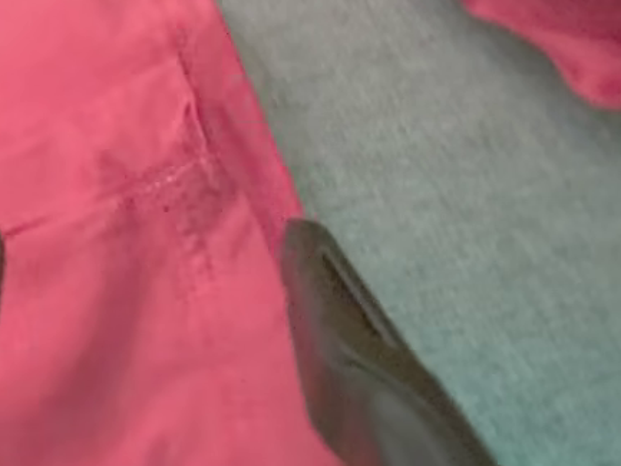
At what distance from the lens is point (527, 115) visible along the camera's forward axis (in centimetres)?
16.0

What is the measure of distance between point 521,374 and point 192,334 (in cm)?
5.6

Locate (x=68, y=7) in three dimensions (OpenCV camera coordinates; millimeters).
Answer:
(-62, -59, 173)

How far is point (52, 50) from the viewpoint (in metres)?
0.17

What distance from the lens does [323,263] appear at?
102mm

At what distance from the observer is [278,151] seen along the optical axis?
15.9cm

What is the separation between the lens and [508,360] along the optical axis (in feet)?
0.44

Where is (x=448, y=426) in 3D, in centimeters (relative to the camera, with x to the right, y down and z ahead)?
(1.3, 2.0, 7.9)

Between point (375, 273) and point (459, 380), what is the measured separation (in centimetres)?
2.4

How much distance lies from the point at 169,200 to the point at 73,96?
0.04 metres

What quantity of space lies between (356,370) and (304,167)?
0.08 meters

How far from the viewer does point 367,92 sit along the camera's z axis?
0.17 m

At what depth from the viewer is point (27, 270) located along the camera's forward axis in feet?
0.44

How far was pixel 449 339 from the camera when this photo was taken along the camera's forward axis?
0.14 meters

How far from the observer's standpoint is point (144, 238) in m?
0.14

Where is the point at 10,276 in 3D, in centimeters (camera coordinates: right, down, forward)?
(-5.9, 0.9, 13.3)

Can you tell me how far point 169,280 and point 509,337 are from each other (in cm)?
6.1

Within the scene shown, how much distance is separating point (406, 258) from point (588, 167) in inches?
1.57
